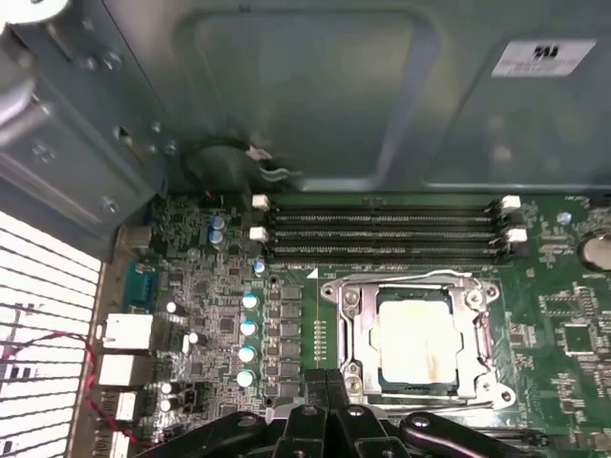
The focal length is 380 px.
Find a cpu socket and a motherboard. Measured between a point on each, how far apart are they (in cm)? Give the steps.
Cpu socket: at (414, 341), depth: about 20.2 cm
Motherboard: at (461, 307), depth: about 20.9 cm
Offset in the image plane: about 3.3 cm
Depth offset = 20.9 - 20.2 = 0.7 cm
Total distance = sqrt(offset in the image plane^2 + depth offset^2) = sqrt(3.3^2 + 0.7^2) = 3.4 cm
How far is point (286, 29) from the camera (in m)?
0.125
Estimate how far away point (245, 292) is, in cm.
22.1
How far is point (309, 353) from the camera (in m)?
0.209
